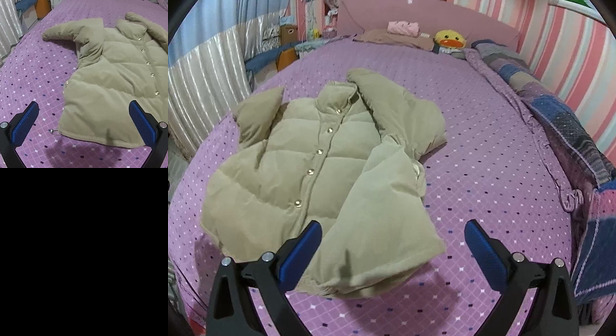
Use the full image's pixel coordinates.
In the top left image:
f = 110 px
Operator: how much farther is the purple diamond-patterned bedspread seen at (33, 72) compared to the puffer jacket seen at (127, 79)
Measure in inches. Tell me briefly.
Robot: 4.0 inches.
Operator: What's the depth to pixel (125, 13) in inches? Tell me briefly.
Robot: The camera is 26.9 inches from pixel (125, 13).
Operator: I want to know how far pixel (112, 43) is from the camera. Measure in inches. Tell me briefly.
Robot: 16.2 inches, roughly.
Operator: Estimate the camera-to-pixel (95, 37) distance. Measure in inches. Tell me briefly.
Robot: I'd say 13.8 inches.
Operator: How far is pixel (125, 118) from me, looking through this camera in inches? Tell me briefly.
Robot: Approximately 8.9 inches.
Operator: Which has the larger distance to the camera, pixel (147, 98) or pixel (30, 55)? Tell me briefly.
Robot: That would be pixel (30, 55).
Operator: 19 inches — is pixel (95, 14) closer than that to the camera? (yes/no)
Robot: No
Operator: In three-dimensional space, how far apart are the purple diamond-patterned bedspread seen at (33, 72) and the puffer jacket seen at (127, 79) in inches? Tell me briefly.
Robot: About 13.7 inches.
